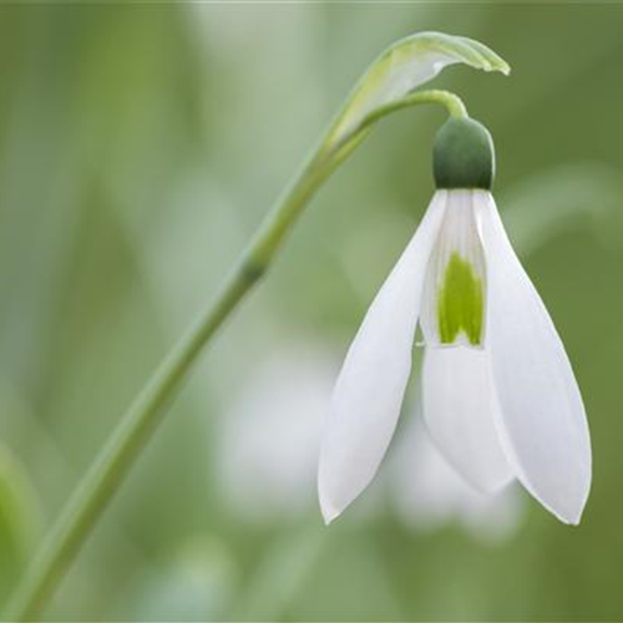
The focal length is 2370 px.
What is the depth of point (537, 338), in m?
0.176
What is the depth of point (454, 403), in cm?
18.9
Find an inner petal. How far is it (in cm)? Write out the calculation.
Location: (455, 279)
Edge pixels: (451, 345), (461, 191)
Span in the image = sqrt((461 - 451)^2 + (345 - 191)^2) = 154 px
Real span: about 1.2 cm
Distance from the camera = focal length * real span / span in the image = 2370 * 1.2 / 154 = 18.5 cm
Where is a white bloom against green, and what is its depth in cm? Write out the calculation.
Location: (465, 354)
Edge pixels: (450, 122), (469, 481)
Span in the image = sqrt((469 - 450)^2 + (481 - 122)^2) = 360 px
Real span: about 2.7 cm
Distance from the camera = focal length * real span / span in the image = 2370 * 2.7 / 360 = 17.8 cm
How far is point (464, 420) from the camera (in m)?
0.189
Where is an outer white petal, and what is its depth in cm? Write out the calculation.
Location: (533, 381)
Edge pixels: (484, 192), (571, 521)
Span in the image = sqrt((571 - 484)^2 + (521 - 192)^2) = 340 px
Real span: about 2.5 cm
Distance from the camera = focal length * real span / span in the image = 2370 * 2.5 / 340 = 17.4 cm
